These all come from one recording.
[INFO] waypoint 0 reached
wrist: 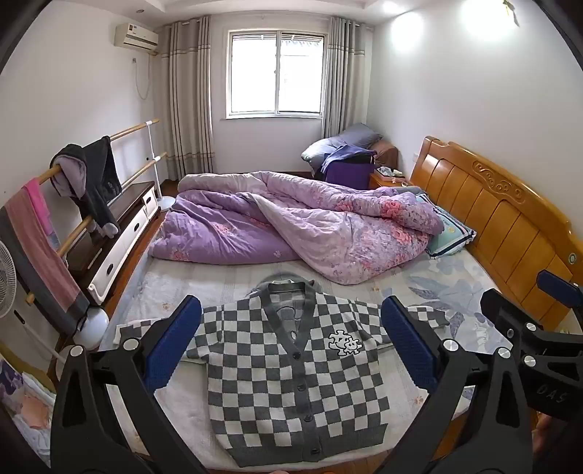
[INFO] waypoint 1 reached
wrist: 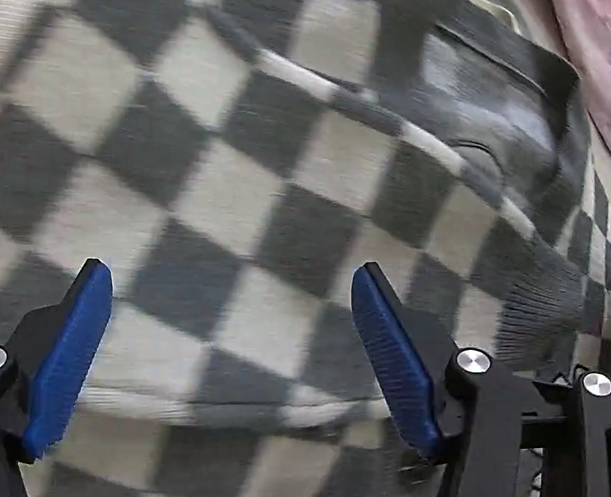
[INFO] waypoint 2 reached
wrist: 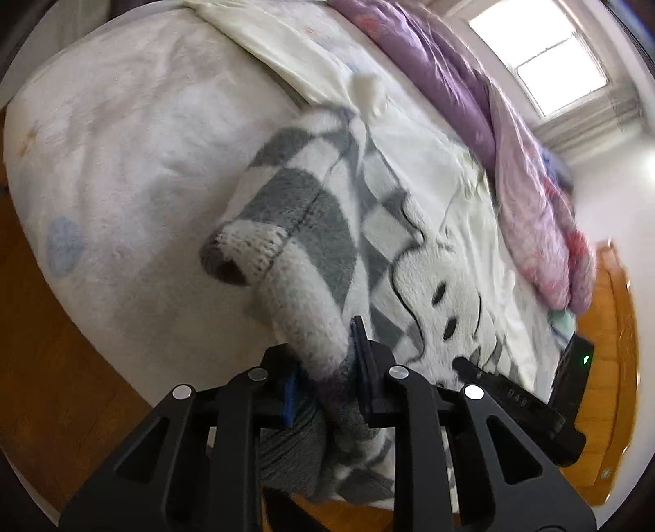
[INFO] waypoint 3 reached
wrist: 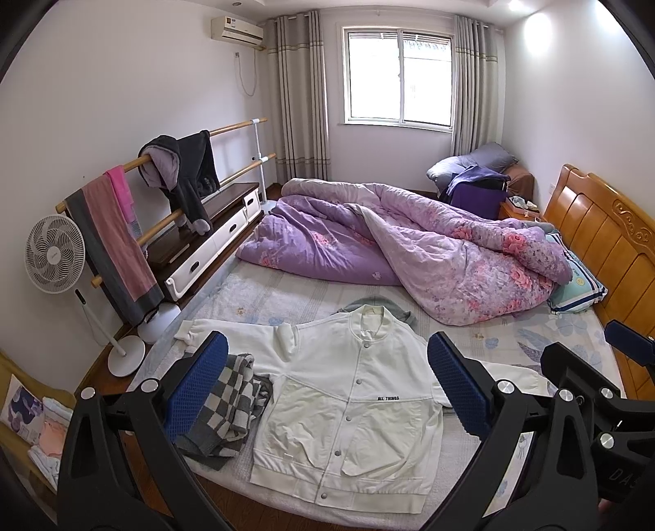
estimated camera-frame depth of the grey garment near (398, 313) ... 0.91 meters.
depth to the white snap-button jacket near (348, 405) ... 0.65 meters.
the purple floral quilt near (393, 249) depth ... 1.05 meters.
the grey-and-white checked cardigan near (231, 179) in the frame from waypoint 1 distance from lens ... 0.22 meters.
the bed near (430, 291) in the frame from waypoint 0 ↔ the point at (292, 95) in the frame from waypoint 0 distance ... 3.17 meters.
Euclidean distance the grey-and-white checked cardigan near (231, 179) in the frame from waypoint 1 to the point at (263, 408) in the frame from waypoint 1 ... 0.12 meters.
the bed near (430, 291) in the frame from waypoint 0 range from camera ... 0.96 meters.
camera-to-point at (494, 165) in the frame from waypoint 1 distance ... 0.30 meters.
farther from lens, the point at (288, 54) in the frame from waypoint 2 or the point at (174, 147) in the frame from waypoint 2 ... The point at (288, 54) in the frame from waypoint 2.
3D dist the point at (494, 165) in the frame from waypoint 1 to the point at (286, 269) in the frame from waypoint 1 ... 0.16 meters.
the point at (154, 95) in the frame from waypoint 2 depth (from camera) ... 0.20 meters.
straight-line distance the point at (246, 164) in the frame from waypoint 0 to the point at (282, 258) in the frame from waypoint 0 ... 2.58 meters.
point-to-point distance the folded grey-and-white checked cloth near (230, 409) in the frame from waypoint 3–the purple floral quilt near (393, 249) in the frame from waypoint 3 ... 0.86 meters.
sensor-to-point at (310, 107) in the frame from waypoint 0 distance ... 3.05 meters.
